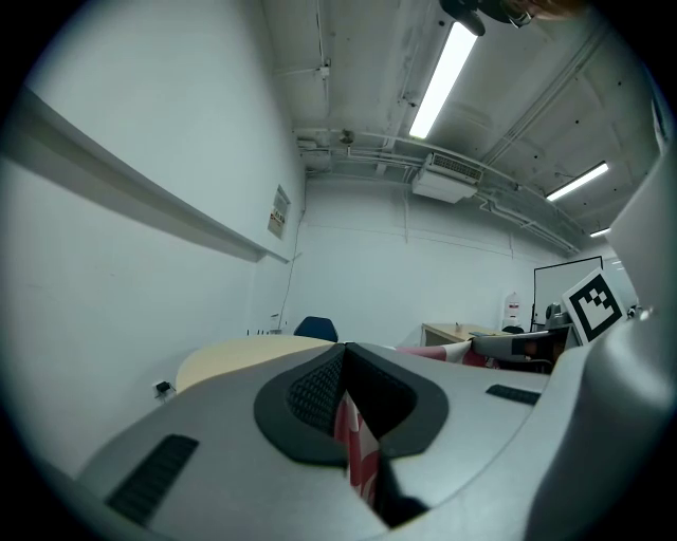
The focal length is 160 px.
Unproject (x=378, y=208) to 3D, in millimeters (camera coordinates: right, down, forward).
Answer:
(596, -948, 2417)

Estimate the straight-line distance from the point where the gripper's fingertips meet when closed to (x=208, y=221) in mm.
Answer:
1152

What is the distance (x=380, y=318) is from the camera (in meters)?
2.240

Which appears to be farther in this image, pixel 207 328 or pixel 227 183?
pixel 207 328

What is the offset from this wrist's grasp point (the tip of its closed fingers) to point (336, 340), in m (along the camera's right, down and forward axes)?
(-0.044, 0.655, 1.364)

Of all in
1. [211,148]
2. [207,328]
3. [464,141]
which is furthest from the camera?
[464,141]

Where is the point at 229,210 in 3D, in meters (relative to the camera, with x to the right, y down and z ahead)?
(-0.727, -0.375, 0.887)

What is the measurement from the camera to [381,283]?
2296 mm

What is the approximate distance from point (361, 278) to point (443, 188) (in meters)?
1.854

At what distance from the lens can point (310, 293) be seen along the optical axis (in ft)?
7.410

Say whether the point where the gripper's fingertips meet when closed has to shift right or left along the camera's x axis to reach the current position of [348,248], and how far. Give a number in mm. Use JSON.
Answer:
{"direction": "right", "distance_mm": 110}

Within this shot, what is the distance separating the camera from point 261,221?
133.6 centimetres

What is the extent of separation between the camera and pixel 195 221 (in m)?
0.759

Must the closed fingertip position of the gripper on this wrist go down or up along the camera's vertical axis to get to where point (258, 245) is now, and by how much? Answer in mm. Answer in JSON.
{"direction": "up", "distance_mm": 263}

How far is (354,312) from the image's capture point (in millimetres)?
2246

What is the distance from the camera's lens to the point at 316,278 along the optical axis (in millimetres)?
2286

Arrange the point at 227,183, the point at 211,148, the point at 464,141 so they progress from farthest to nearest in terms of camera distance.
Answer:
the point at 464,141, the point at 227,183, the point at 211,148

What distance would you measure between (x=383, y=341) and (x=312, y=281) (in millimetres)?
1377

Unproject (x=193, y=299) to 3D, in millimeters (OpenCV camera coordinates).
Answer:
(-945, 202, 802)

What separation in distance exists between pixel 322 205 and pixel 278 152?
1128mm

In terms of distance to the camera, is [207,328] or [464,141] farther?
[464,141]

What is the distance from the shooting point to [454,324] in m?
2.164

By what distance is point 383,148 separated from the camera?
6.006ft

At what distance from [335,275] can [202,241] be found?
5.564 feet

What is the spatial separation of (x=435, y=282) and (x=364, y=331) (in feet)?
4.402

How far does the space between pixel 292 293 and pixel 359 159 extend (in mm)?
2175

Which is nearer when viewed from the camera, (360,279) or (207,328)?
(207,328)
